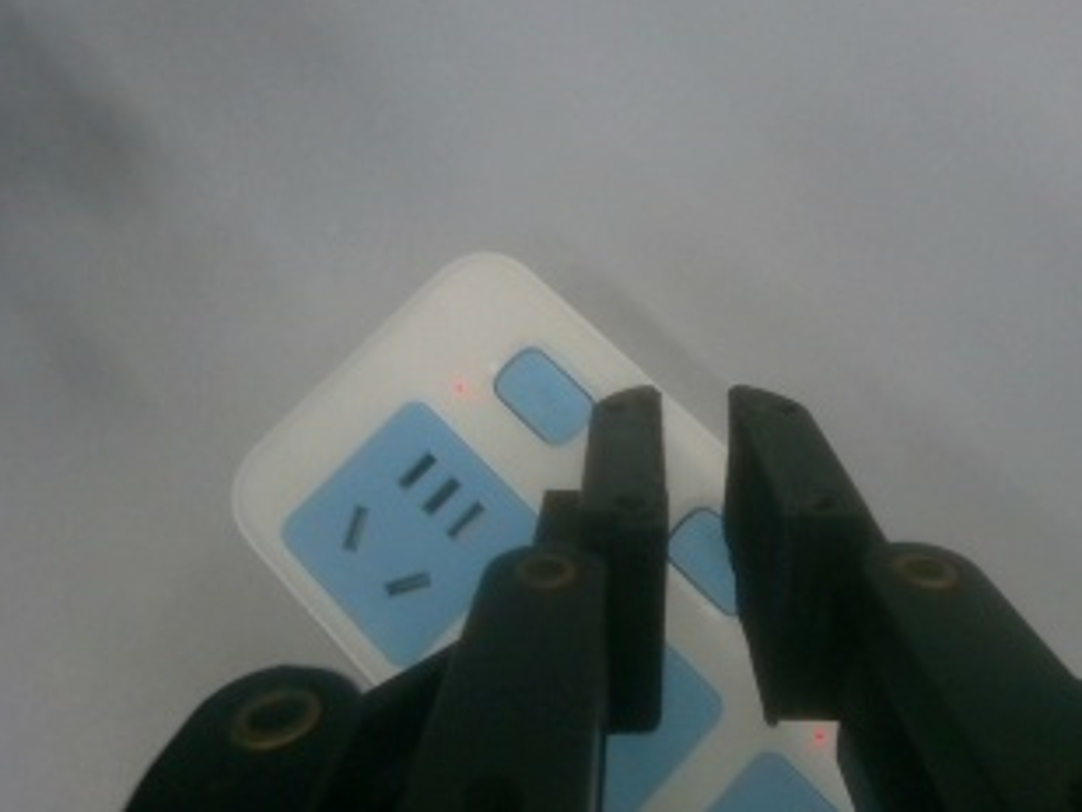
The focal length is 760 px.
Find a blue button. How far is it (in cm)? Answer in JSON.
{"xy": [541, 393], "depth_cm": 13.6}
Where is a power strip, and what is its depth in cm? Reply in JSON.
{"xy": [393, 484], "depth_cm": 13.4}
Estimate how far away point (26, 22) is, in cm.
19.6
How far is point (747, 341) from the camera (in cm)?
16.8
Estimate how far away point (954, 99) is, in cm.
17.9
